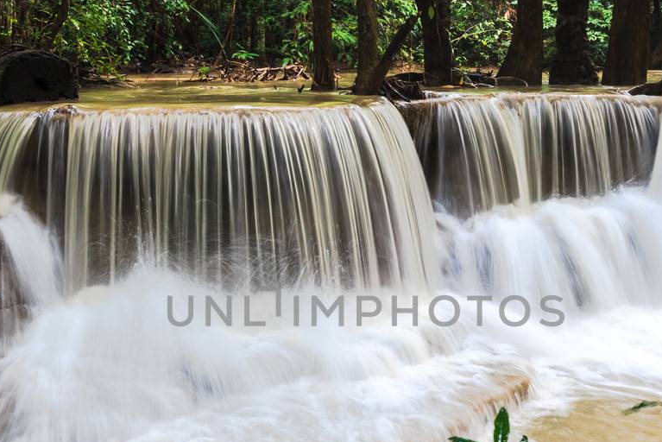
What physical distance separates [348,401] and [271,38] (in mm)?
12145

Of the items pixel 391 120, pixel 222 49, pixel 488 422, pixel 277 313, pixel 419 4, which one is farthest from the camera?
pixel 222 49

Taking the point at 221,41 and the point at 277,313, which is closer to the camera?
the point at 277,313

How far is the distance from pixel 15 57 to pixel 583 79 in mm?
7613

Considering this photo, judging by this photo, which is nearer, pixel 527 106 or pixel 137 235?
pixel 137 235

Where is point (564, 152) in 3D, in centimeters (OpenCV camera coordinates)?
(248, -72, 968)

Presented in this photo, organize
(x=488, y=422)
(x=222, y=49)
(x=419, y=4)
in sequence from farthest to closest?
(x=222, y=49)
(x=419, y=4)
(x=488, y=422)

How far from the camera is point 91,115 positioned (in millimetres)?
7636

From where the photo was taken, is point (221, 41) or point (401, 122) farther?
point (221, 41)

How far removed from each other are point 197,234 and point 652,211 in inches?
190

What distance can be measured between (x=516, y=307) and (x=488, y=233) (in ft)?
3.12

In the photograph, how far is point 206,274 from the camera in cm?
743

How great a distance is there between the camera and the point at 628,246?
30.0ft

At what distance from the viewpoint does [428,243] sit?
28.3 feet

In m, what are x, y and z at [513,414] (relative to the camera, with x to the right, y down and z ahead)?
(1.23, 1.30, 6.01)

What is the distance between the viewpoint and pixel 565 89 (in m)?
11.6

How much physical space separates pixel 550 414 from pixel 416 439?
116 centimetres

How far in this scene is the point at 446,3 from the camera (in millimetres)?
12932

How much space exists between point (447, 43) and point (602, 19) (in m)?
8.06

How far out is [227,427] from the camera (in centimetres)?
569

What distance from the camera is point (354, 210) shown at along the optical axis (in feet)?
26.4

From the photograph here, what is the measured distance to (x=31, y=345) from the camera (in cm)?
645

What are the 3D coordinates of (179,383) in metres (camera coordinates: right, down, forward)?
(-1.04, 1.12, 6.22)
